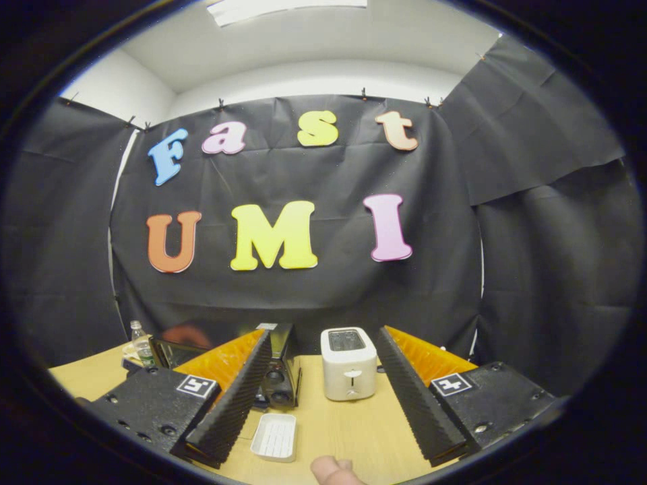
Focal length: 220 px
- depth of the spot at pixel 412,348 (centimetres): 10.9
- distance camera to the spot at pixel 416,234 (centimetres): 81.5
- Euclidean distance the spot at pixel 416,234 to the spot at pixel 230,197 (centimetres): 79.7
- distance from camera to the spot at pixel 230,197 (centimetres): 85.9
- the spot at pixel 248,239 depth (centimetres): 83.4
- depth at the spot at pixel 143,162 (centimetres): 83.1
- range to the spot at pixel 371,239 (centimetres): 81.7
